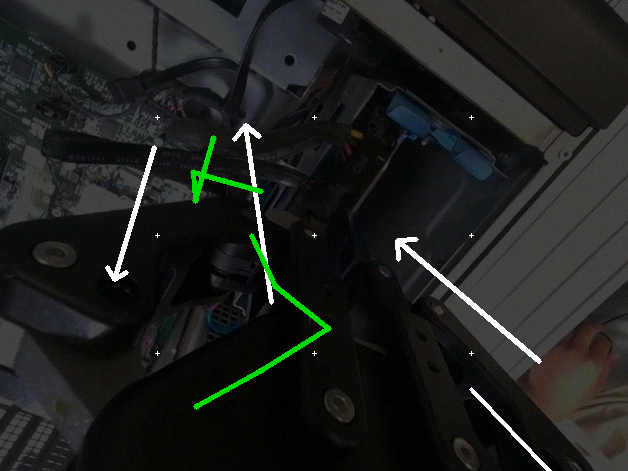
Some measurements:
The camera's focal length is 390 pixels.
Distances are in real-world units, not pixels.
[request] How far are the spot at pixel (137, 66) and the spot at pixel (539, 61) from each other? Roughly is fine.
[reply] approx. 10 inches
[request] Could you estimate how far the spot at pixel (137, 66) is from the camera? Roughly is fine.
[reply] approx. 10 inches
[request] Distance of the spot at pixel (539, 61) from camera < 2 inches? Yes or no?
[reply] no
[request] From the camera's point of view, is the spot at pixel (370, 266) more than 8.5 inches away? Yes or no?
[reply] no
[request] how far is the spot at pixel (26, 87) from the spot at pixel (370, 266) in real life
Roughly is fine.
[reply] approx. 10 inches
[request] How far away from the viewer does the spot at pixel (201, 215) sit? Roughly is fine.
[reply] approx. 4 inches
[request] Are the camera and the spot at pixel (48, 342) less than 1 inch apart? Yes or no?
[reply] no
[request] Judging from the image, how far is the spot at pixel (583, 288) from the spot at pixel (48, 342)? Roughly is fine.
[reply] approx. 18 inches
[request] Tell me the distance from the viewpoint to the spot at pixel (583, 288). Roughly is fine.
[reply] approx. 15 inches
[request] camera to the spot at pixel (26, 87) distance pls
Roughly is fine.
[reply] approx. 10 inches
